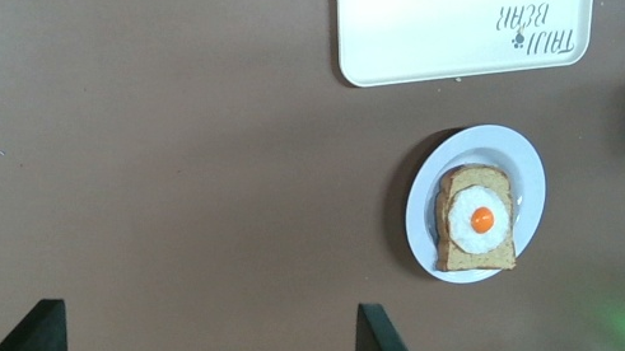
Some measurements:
Query: Width of the slice please.
Result: 4.1 inches.
Query: Quick one: depth of the slice?
Result: 24.8 inches.
Query: need distance the slice at pixel x=472, y=176 to the plate at pixel x=495, y=145
Result: 2.2 inches.
